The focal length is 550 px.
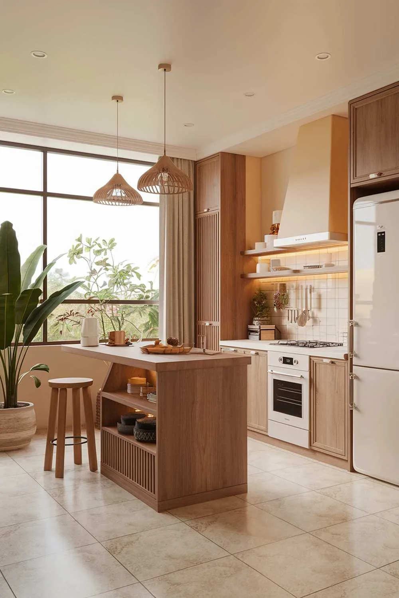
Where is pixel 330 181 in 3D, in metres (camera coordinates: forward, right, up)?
(4.72, 1.13, 1.01)

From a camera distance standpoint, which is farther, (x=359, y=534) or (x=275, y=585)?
(x=359, y=534)

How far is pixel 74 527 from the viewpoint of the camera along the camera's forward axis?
3.11m

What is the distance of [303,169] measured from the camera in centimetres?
504

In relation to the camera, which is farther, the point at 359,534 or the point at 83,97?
the point at 83,97

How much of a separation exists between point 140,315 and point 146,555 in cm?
393

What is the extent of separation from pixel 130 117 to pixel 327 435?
3.35m

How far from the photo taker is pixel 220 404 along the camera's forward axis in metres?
3.55

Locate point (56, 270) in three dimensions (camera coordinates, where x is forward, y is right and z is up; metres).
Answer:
(6.62, -1.72, 0.35)

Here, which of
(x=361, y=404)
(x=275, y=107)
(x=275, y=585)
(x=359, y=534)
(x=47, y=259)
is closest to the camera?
(x=275, y=585)

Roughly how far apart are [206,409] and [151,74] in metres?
2.53

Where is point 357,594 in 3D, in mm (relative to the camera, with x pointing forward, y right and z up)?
(2402, 688, -1290)

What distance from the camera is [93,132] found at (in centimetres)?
564

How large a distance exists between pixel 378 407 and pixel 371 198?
1522 mm

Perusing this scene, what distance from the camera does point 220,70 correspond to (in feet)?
13.5

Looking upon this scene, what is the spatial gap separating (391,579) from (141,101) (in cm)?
397

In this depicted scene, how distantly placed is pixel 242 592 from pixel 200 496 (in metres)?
1.11

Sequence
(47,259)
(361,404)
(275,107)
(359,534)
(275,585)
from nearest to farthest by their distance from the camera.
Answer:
1. (275,585)
2. (359,534)
3. (361,404)
4. (275,107)
5. (47,259)

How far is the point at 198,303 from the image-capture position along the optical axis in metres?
6.33

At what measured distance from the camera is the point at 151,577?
8.36 ft

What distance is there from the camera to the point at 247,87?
4.43 meters

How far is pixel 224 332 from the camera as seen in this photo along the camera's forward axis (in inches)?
232

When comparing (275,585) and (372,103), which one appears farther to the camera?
(372,103)
